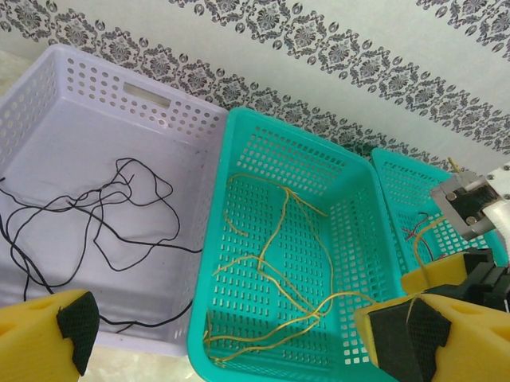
the teal basket at <243, 304> left or right of hand	Left
gripper approach distance the teal basket at <243, 304>	9.0 in
